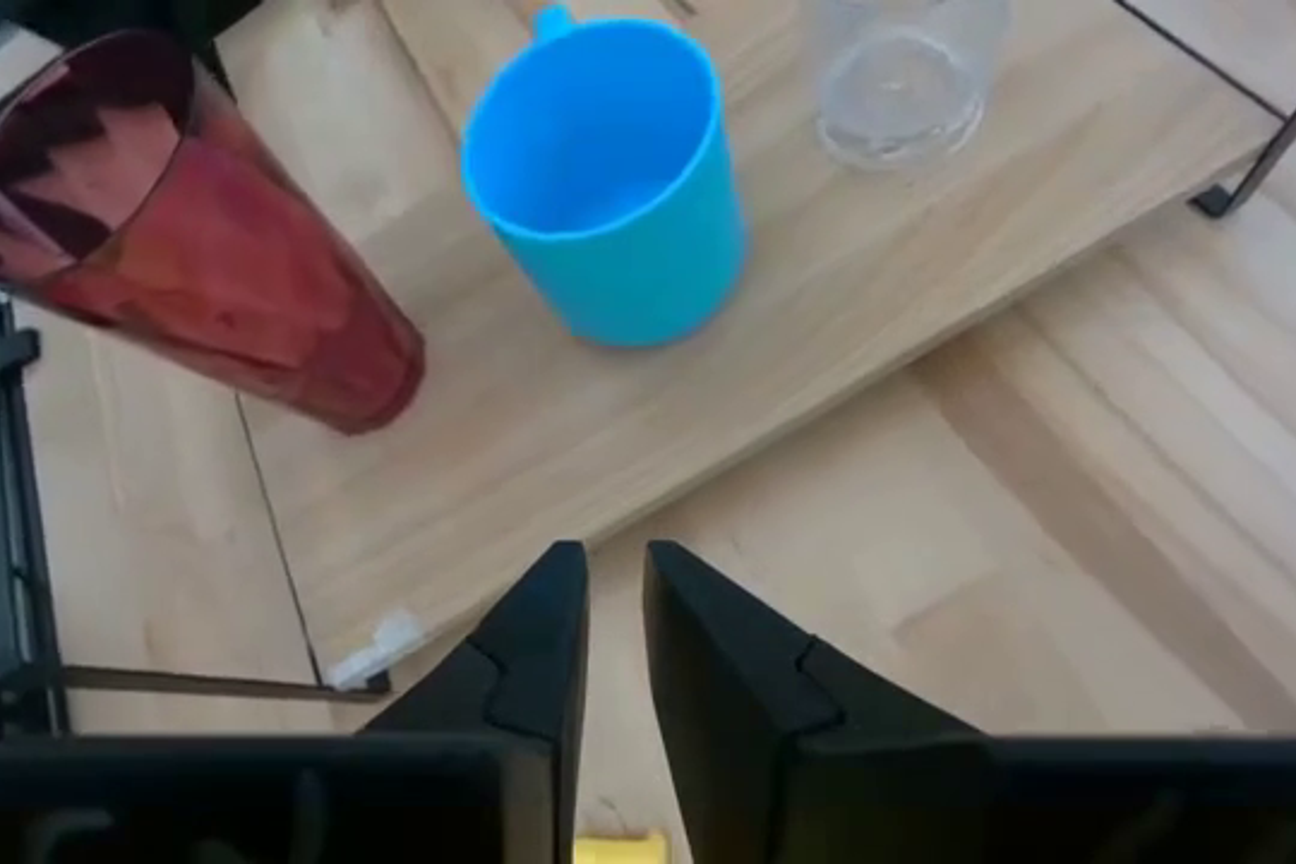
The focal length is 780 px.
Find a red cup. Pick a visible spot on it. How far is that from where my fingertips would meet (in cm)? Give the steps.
Where the fingertips would meet: pixel (631, 572), depth ≈ 10.9 cm
Red cup: pixel (174, 229), depth ≈ 22.6 cm
Ahead = object depth − fingertip depth = 22.6 − 10.9 = 11.7 cm
Right of the fingertips ≈ -12.2 cm
Down from the fingertips ≈ -8.0 cm
Straight-line distance = √(ahead² + right² + down²) = √(11.7² + (-12.2)² + (-8.0)²) = 18.7 cm
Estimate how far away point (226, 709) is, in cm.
38.0
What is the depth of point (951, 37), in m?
0.267
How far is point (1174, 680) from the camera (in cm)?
25.9
